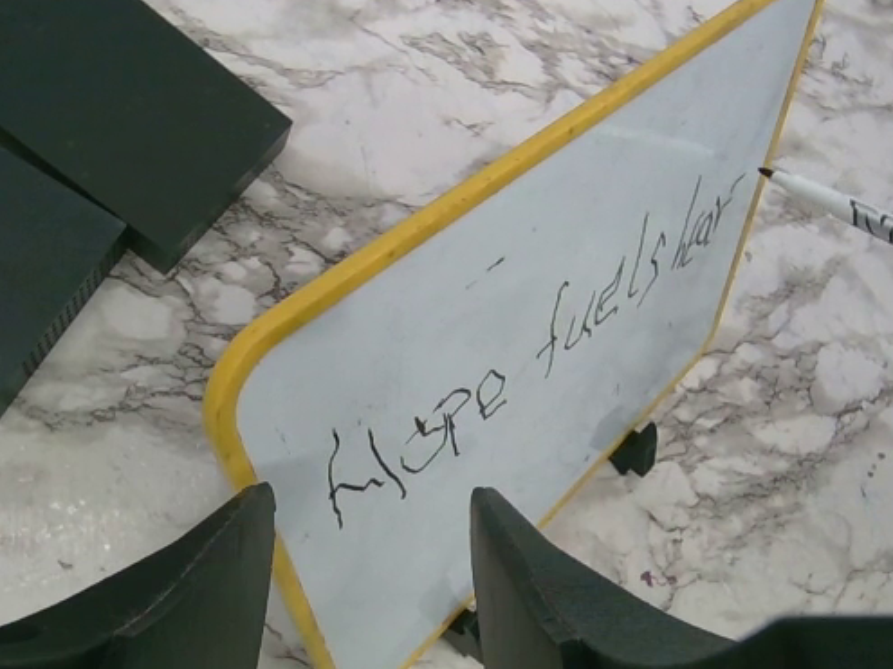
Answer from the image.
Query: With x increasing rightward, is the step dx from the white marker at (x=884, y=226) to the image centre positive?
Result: no
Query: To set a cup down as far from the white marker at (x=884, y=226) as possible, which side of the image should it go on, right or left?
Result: left
